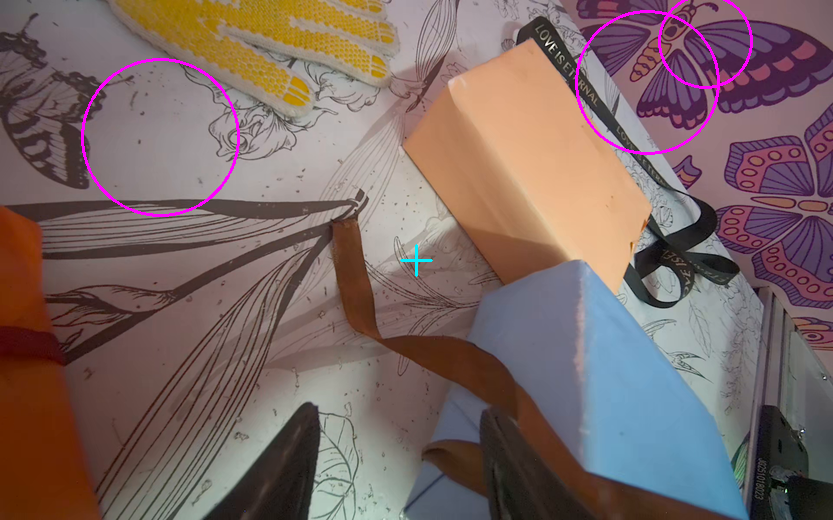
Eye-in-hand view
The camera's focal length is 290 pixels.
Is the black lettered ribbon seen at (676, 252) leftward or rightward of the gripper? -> Right.
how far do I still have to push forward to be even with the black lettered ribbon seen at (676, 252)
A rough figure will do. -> 230 mm.
